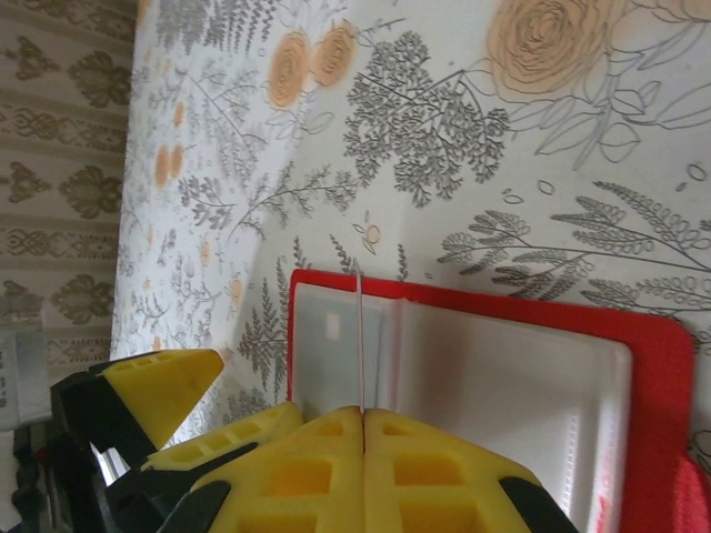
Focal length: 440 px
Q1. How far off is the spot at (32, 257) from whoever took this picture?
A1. 525 mm

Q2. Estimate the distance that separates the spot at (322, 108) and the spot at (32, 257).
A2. 502 mm

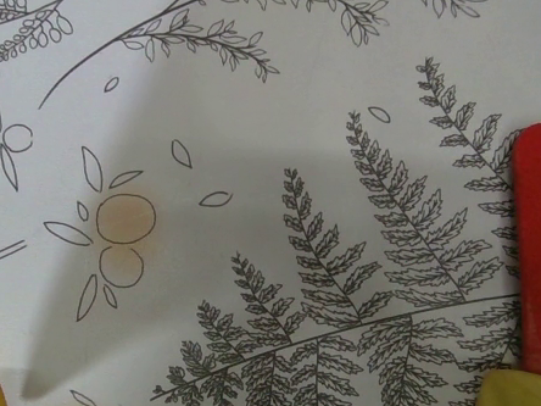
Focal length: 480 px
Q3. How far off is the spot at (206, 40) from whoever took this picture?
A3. 105 mm

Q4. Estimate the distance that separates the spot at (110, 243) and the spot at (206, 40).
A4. 49 mm

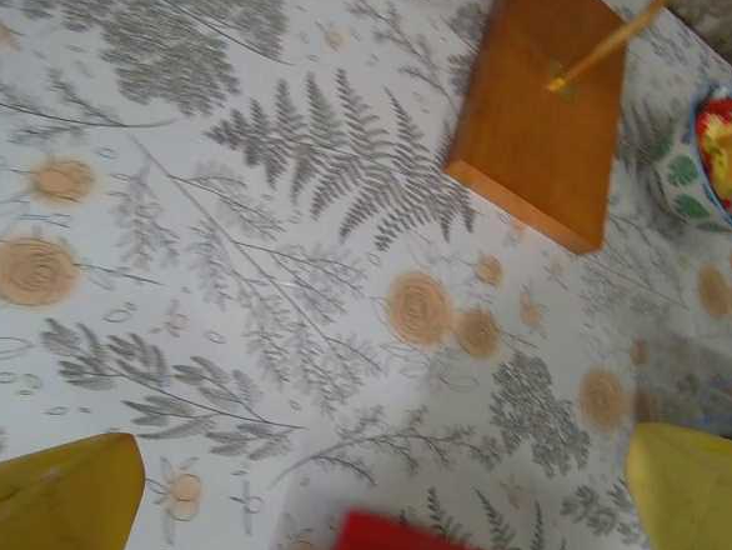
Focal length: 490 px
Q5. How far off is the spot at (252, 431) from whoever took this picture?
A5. 213 mm

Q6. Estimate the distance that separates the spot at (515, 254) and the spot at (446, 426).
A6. 116 mm

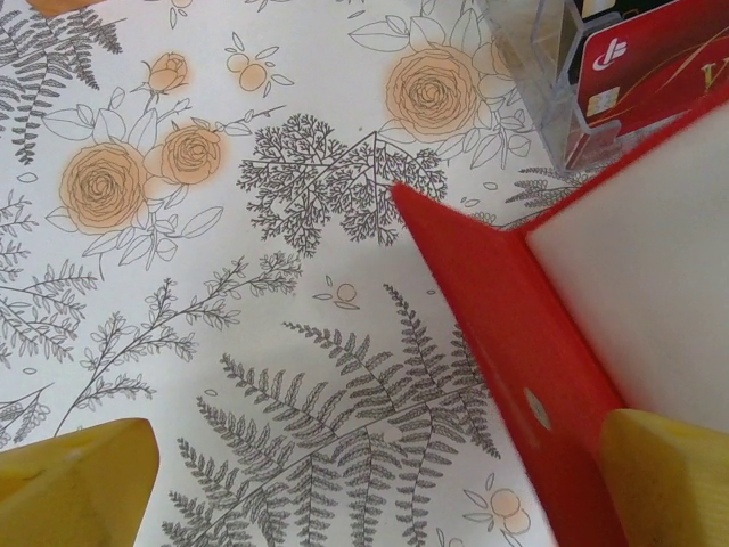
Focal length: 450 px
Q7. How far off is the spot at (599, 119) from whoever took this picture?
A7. 157 mm

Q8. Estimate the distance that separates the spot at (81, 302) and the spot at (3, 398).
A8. 51 mm

